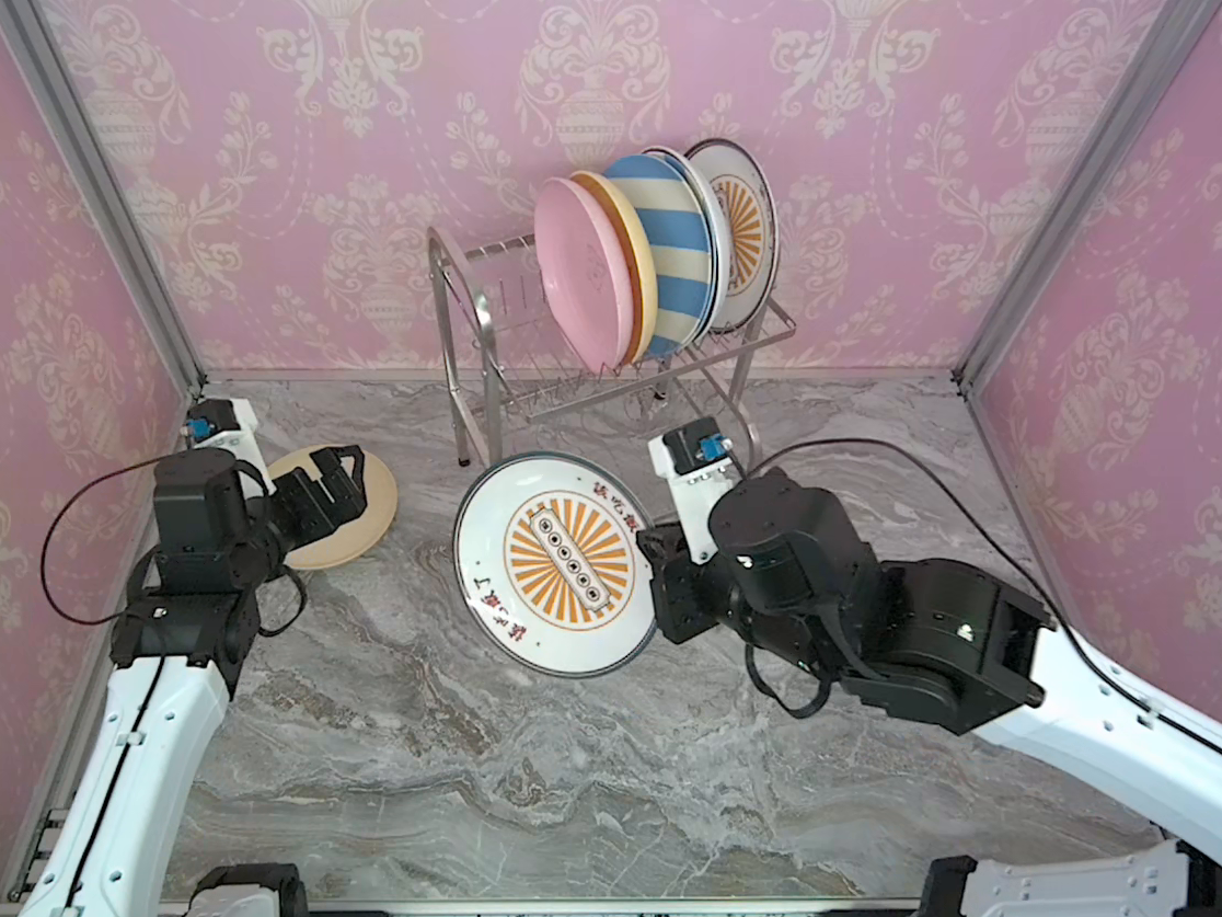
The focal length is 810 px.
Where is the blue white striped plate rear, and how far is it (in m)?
(676, 226), 0.793 m
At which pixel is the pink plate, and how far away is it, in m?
(573, 260), 0.875 m
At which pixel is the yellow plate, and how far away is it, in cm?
(643, 265), 73.3 cm
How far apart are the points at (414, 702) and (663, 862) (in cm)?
31.1
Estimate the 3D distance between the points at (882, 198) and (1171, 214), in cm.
30.0
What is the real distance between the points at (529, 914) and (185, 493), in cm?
53.3
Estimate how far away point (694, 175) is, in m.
0.756
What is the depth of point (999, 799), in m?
0.847
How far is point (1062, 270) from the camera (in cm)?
107.3
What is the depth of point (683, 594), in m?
0.555
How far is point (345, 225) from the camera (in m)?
1.073
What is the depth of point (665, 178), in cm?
77.5
